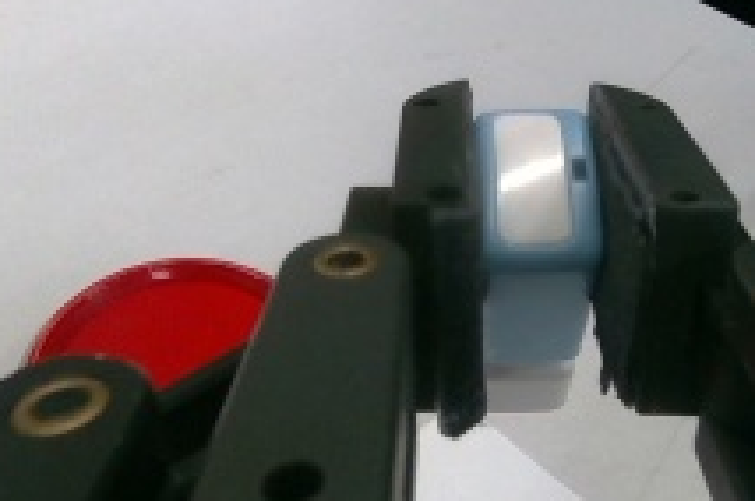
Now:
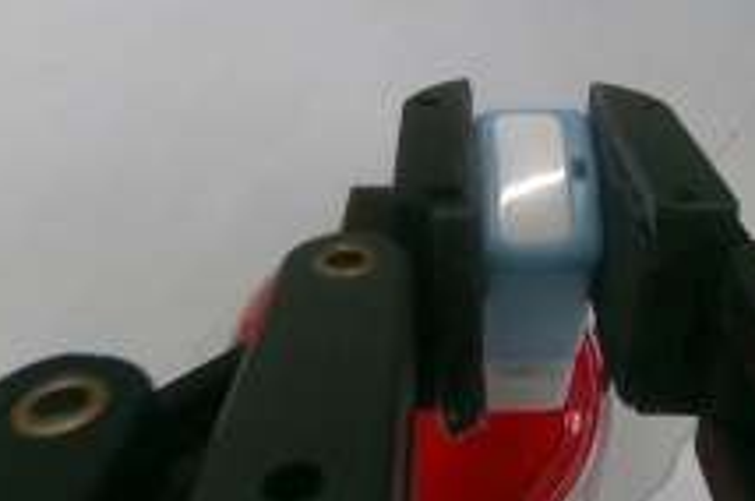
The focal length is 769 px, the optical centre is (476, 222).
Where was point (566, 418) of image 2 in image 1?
hidden
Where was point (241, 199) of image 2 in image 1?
[75, 241]
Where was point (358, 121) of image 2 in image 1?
[186, 193]
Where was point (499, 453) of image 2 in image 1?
hidden
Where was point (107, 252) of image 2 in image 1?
out of view
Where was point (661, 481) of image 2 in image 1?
hidden
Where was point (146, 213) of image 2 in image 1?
out of view
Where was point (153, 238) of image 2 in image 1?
out of view
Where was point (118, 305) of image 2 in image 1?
out of view
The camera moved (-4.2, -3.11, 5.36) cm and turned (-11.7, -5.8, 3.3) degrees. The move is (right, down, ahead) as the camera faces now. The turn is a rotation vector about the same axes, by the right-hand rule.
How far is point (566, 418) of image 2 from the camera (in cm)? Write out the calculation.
In image 1: hidden, so can't triangulate
Depth ≈ 15.5 cm
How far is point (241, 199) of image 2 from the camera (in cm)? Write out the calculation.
In image 1: (75, 241)
Lens distortion: small
Corrected for the turn = (75, 241) rotated by (11.7, 5.8, -3.3) degrees = (162, 106)
Shift in y = 106 - 199 = -93 px
Pixels from centre = 106 - 222 = -116 px
Depth = (focal length · move down - pixels from centre · move ahead) / shift = (769 · (-3.11) - (-116) · 5.36) / (-93) = (-2391.59 - (-621.76)) / (-93) = -1769.83 / (-93) = 19.0 cm
